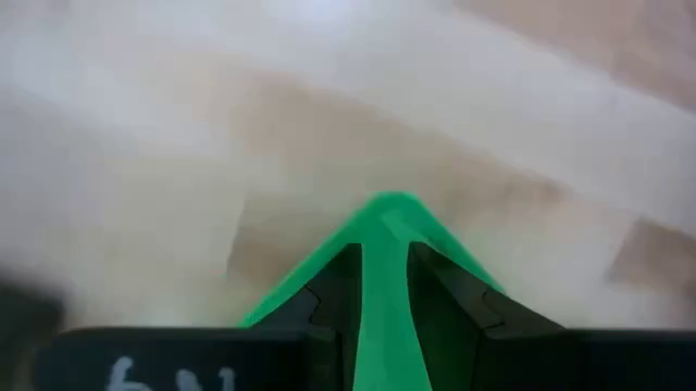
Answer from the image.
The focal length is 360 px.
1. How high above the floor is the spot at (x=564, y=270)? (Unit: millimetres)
0
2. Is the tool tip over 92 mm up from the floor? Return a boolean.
false
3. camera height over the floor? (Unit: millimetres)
144
